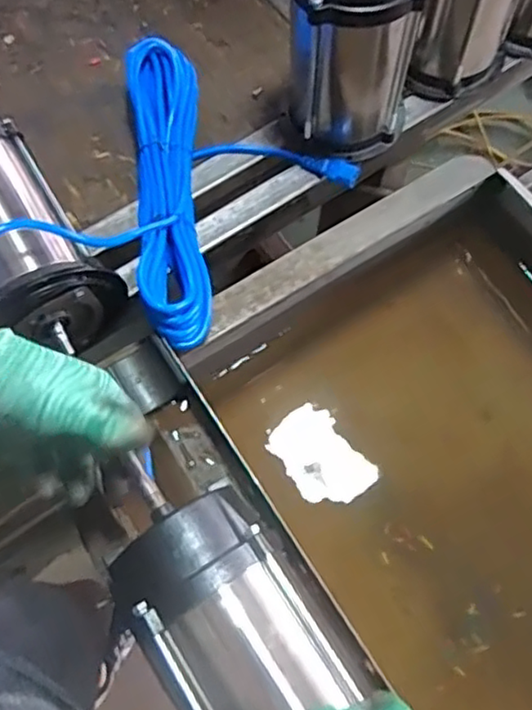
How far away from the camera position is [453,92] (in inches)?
29.46

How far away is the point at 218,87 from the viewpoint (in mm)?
760

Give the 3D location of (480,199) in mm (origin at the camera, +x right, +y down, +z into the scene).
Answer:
(252, -182, 755)

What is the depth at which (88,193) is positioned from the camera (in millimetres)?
722

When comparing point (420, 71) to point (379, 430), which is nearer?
point (420, 71)

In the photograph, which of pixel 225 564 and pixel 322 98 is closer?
pixel 225 564

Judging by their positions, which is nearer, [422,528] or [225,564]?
[225,564]

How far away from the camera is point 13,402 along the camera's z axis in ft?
1.48

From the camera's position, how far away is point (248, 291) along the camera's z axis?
0.67m

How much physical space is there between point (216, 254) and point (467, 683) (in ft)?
1.77

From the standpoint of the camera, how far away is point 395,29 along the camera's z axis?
0.57 metres

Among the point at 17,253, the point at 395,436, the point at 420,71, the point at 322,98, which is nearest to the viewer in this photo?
the point at 17,253

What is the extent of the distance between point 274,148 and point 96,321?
0.29m

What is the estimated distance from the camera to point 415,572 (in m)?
0.77

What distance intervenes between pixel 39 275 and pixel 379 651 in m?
0.54

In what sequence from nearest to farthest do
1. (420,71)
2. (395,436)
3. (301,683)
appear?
1. (301,683)
2. (420,71)
3. (395,436)

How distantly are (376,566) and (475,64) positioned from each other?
0.59 metres

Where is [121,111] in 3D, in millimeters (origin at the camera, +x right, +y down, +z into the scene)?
(-169, -285, 754)

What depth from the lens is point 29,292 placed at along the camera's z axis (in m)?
0.53

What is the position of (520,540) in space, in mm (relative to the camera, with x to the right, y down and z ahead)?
(301, 219, 778)

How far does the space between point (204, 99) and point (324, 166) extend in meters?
0.17

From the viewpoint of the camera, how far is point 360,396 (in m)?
0.84

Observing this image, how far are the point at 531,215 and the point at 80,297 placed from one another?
505 millimetres
